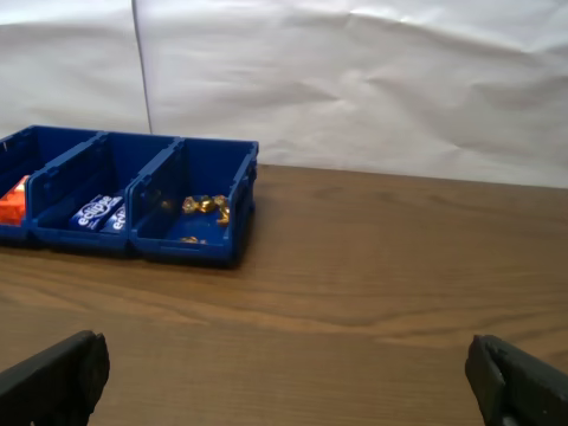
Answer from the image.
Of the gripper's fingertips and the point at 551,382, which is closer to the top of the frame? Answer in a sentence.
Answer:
The gripper's fingertips are nearer the top of the frame than the point at 551,382.
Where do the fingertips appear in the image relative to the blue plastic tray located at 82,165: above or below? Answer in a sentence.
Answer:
In the image, the fingertips are below the blue plastic tray located at 82,165.
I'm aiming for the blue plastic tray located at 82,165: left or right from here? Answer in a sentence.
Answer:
In the photo, the blue plastic tray located at 82,165 is found to the left of the gripper.
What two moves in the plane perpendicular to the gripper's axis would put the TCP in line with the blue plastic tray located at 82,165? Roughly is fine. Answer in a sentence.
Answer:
The alignment correction needed for the blue plastic tray located at 82,165 in the gripper's frame is 10 inches left and 3 inches down.
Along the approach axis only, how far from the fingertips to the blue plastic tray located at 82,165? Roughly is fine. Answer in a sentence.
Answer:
The forward distance from the fingertips along the gripper's axis to the blue plastic tray located at 82,165 is 13 inches.
